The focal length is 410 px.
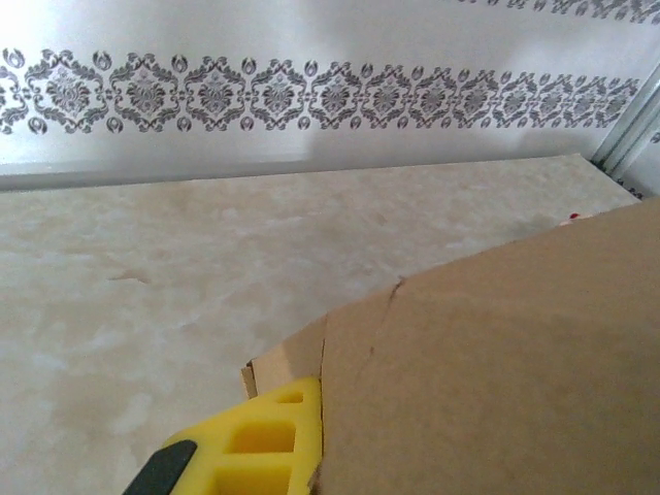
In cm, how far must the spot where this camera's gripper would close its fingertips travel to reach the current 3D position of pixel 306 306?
21.4

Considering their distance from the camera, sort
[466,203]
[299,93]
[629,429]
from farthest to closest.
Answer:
[466,203], [299,93], [629,429]

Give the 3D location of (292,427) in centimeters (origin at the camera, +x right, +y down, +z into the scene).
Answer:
(-0.5, 3.1, 7.0)

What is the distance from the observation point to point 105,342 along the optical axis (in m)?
0.259

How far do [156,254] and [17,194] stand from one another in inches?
5.48

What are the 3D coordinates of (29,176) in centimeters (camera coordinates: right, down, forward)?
(-26.5, -6.7, 36.2)

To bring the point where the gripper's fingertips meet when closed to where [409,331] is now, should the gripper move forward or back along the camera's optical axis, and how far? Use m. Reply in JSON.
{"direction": "back", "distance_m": 0.030}

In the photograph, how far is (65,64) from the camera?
0.318 m

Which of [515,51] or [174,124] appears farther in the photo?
[515,51]

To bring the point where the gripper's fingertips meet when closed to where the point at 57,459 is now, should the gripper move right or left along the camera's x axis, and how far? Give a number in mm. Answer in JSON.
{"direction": "left", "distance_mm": 140}

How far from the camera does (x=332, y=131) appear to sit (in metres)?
0.440

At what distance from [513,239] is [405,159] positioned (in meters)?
0.161

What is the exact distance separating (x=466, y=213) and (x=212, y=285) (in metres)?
0.272

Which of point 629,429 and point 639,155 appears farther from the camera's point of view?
point 639,155

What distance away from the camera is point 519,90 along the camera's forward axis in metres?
0.483

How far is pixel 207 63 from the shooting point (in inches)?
13.87

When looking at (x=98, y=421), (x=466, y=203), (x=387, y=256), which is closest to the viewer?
(x=98, y=421)

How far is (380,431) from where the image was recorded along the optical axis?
6.2 centimetres

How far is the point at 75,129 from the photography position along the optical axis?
1.159 ft

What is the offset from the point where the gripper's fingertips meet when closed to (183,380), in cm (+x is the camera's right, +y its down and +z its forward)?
(-8.8, 4.6, 15.7)

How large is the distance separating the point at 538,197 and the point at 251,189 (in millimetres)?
335

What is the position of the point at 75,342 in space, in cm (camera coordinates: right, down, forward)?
(-15.7, 5.9, 25.6)

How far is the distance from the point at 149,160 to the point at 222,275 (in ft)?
0.531

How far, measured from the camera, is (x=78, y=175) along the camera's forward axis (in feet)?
1.235

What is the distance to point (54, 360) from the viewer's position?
0.246 meters

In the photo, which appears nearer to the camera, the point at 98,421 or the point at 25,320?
the point at 98,421

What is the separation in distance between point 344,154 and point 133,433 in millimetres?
345
